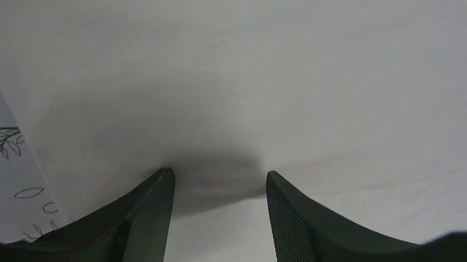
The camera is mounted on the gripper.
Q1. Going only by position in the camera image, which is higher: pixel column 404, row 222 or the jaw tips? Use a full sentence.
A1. The jaw tips are higher in the camera image.

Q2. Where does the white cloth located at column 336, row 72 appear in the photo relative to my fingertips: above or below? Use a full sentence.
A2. In the photo, the white cloth located at column 336, row 72 is above the fingertips.

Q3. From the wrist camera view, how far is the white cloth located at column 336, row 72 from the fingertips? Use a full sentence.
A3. From the fingertips, the distance to the white cloth located at column 336, row 72 comes to 0.076 m.

